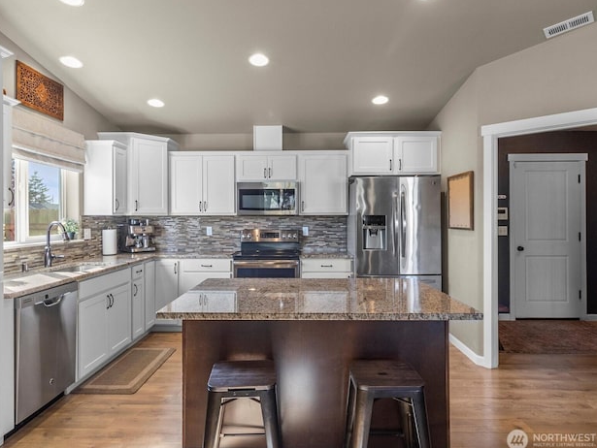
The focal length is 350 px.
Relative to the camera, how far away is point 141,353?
3.32m

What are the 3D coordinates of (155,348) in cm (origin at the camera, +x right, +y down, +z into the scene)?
(-141, 123, 345)

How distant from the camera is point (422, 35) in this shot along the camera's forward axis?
9.00ft

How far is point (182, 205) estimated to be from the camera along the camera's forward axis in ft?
13.7

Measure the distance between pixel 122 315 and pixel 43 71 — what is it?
2319 millimetres

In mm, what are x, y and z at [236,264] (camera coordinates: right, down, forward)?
(-694, 449, 3907)

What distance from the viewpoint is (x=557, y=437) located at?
205 centimetres

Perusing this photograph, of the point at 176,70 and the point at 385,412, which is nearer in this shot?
the point at 385,412

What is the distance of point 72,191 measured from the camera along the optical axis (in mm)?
3643

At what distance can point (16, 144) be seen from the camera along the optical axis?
2725 mm

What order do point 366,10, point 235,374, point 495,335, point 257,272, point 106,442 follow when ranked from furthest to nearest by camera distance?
point 257,272
point 495,335
point 366,10
point 106,442
point 235,374

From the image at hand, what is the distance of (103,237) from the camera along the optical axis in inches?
154

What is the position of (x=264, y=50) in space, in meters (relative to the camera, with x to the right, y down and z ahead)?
(-0.29, -1.46, 2.95)

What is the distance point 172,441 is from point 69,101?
3288 mm

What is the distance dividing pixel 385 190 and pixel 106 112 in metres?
3.27

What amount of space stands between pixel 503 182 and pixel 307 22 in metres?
3.44

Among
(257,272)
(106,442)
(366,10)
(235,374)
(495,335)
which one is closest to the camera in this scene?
(235,374)

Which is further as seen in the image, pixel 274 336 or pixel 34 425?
pixel 34 425

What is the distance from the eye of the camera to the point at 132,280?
3430mm

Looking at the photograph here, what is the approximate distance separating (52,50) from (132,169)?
4.32ft

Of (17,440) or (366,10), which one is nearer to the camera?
(17,440)

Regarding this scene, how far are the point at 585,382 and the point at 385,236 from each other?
197 centimetres

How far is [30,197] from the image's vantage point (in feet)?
10.3
